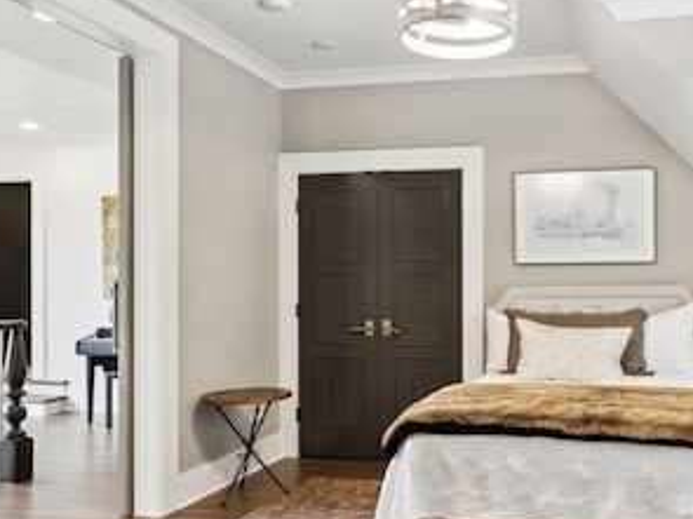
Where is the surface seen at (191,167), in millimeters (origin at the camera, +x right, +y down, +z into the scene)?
(-832, -506, 4526)

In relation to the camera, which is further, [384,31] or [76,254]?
[76,254]

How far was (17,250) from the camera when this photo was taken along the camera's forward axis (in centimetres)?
917

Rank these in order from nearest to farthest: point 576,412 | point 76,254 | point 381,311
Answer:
point 576,412 → point 381,311 → point 76,254

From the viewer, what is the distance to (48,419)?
7.44 meters

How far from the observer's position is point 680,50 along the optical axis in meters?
3.53

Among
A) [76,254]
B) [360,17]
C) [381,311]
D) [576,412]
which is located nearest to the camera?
[576,412]

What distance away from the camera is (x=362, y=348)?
5.28 metres

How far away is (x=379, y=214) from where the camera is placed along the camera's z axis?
5277mm

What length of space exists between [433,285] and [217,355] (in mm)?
1463

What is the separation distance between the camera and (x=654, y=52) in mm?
3557

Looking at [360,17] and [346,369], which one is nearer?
[360,17]

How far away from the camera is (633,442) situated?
260 cm

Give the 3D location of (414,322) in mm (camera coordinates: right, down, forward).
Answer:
(486, 439, 5162)

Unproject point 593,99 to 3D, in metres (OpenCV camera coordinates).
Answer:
(1.62, -1.05, 4.79)

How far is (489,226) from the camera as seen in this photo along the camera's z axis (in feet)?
16.5

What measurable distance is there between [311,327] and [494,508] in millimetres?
2820

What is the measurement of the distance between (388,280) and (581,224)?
4.50 ft

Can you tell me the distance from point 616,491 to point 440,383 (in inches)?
98.3

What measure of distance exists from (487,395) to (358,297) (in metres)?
2.22

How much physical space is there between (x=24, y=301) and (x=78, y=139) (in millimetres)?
2223

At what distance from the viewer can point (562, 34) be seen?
4441 millimetres
